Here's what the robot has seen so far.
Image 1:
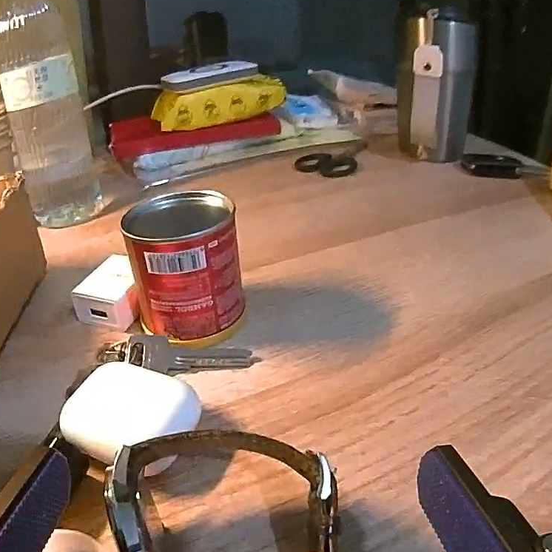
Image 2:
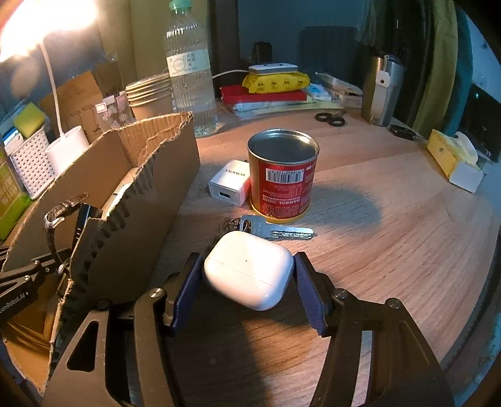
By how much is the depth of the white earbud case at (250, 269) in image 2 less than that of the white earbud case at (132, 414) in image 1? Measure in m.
0.065 m.
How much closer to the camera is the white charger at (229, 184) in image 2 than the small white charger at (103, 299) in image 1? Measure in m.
0.061 m.
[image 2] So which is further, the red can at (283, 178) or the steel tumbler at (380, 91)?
The steel tumbler.
